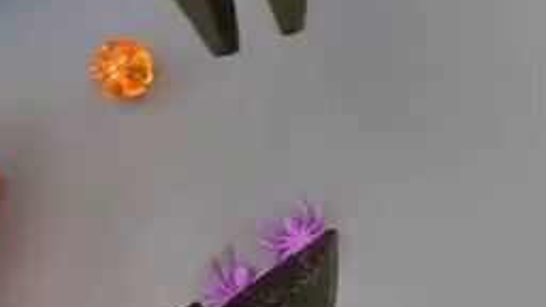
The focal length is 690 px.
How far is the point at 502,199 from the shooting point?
0.765 ft

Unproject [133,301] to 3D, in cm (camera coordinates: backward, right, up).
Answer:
(-25.7, -4.7, -5.2)

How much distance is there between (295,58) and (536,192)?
0.110 metres

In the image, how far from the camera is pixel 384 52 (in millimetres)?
271

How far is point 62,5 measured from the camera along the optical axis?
12.84 inches

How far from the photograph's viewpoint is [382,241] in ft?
0.786

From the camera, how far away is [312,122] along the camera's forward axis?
0.267 meters

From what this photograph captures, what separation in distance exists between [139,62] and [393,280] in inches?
5.25

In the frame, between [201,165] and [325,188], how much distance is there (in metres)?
0.050

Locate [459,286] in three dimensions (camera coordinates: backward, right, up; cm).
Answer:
(-22.5, 6.3, -4.5)

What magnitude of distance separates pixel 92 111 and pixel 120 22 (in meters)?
0.044

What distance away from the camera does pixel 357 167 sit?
254 mm

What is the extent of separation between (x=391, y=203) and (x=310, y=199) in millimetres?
30

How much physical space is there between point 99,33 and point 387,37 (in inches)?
4.97

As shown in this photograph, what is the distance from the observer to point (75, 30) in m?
0.318

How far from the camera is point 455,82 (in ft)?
0.844

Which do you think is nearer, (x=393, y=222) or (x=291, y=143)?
(x=393, y=222)

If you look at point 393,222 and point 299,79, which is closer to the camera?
point 393,222

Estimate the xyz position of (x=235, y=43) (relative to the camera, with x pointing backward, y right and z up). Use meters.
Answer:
(-0.182, -0.009, 0.028)

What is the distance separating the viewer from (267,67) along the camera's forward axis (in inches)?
11.16
